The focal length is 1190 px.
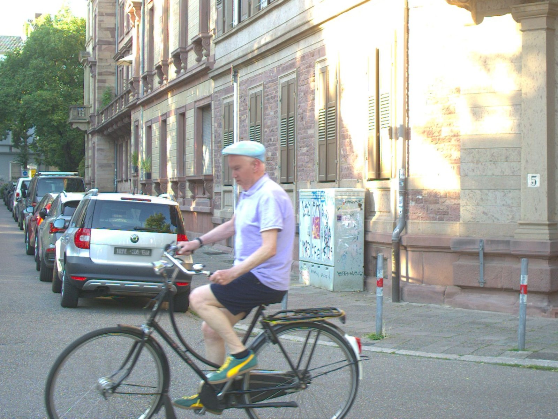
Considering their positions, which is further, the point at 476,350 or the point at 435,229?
the point at 435,229

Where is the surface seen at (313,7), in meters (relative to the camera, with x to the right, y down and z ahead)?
(0.65, -3.84, 22.91)

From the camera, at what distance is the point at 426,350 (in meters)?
12.9

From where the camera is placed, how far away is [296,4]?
24.1 meters

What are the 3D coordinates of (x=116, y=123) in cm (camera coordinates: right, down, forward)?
(-809, -424, 5947)

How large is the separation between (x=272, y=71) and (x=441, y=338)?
13316 millimetres

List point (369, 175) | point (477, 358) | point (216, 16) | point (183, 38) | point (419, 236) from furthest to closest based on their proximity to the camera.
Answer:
point (183, 38) > point (216, 16) > point (369, 175) > point (419, 236) > point (477, 358)

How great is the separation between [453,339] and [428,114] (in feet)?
14.8

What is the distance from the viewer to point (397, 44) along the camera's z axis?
1800 cm

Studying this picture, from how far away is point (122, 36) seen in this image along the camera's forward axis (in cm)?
6408

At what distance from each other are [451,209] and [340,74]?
4947mm

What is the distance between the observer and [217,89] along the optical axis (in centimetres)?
3188

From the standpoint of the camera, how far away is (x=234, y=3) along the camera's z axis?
29.8 m

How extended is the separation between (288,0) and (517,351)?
13.4m

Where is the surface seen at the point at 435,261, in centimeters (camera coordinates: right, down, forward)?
(221, 72, 1693)

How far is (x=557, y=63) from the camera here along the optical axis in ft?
50.1

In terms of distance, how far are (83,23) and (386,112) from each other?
2429 inches

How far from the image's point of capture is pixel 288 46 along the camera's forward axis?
24.4m

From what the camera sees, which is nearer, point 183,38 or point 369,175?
point 369,175

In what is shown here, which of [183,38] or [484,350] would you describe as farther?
[183,38]

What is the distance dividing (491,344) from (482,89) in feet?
14.5

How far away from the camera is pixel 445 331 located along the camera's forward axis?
14.2 m

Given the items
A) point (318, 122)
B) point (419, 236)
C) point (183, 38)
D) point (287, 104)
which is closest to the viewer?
point (419, 236)
